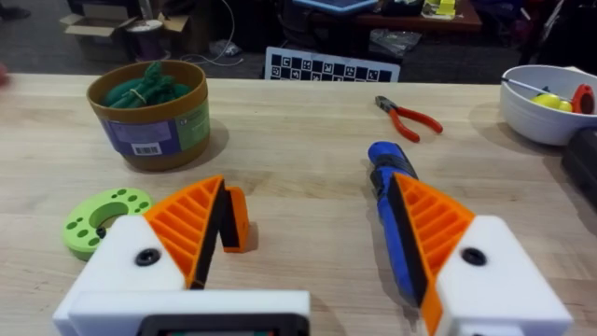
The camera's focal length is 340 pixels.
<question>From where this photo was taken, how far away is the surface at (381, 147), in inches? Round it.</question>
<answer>17 inches.</answer>
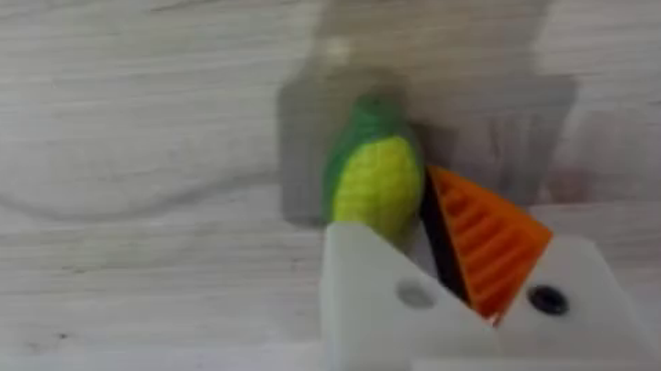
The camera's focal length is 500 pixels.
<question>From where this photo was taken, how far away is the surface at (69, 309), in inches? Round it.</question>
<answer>9 inches.</answer>
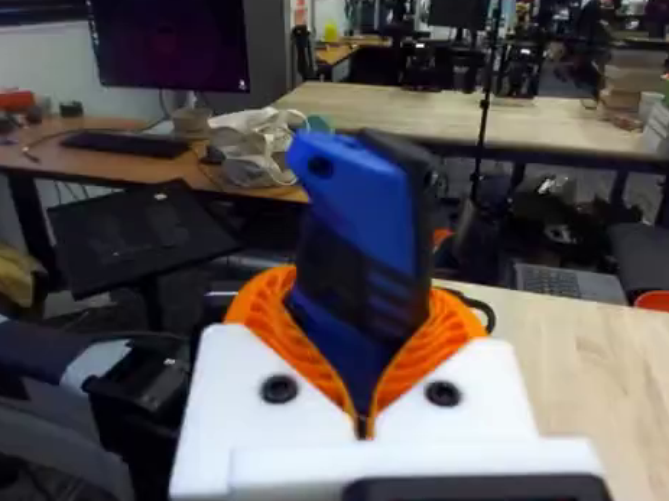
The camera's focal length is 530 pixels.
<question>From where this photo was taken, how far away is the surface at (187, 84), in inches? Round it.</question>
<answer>70 inches.</answer>
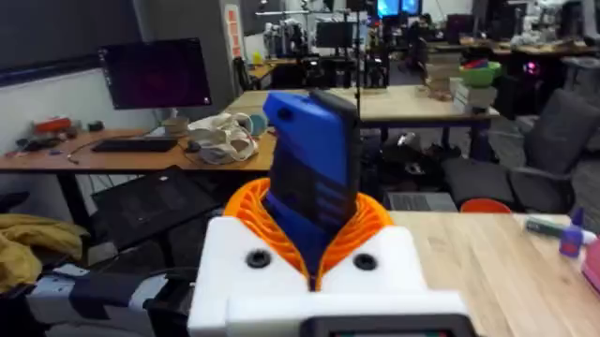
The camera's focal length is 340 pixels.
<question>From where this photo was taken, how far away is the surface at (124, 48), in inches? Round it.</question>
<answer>67 inches.</answer>
